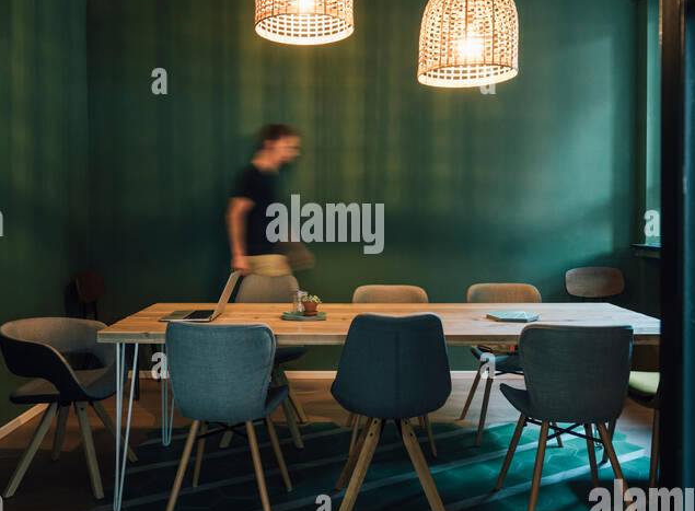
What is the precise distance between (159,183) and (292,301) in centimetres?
229

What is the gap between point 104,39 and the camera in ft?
20.2

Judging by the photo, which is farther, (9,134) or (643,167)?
(643,167)

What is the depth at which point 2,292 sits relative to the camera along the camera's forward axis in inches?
175

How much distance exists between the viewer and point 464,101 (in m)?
6.24

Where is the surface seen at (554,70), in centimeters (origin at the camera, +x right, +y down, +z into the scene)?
(193, -172, 625)

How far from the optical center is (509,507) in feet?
10.8

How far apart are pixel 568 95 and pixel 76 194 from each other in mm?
4646

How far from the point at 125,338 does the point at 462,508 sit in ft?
6.11

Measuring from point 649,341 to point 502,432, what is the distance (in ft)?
5.16

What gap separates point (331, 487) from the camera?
3.47 meters

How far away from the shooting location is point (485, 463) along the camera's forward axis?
12.8ft

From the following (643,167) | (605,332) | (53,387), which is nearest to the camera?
(605,332)

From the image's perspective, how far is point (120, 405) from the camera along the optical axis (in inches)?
128

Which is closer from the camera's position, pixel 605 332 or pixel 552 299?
pixel 605 332

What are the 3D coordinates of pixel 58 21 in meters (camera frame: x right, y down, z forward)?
(-2.45, -1.97, 5.50)

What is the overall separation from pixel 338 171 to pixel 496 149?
1507 millimetres

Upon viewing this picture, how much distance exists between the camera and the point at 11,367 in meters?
3.12

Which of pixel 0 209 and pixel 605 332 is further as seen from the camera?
pixel 0 209

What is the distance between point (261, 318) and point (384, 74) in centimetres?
352

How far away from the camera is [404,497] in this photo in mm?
3373

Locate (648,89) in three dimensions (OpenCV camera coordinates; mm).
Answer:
(2737, -1508, 6114)

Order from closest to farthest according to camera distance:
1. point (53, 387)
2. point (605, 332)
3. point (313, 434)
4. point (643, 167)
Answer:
point (605, 332) < point (53, 387) < point (313, 434) < point (643, 167)
